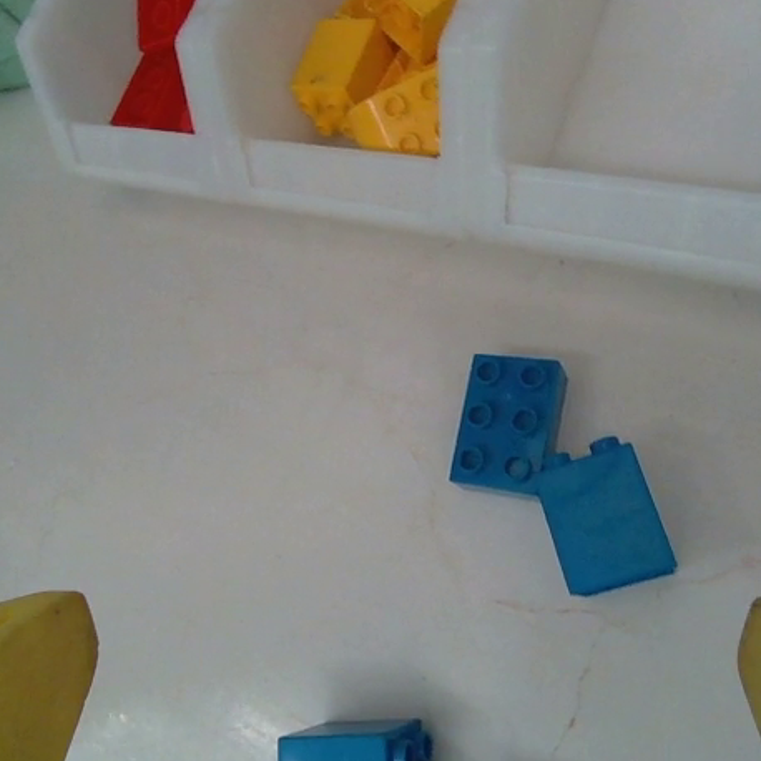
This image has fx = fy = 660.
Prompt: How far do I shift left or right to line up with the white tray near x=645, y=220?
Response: right 7.3 centimeters

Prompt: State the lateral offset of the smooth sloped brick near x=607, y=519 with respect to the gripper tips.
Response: right 5.6 centimeters

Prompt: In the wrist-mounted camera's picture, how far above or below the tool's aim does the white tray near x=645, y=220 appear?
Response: up 2.8 centimeters

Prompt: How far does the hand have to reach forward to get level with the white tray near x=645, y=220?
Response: approximately 14.3 centimeters

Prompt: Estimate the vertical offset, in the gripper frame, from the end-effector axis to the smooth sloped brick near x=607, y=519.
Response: down 4.7 centimeters

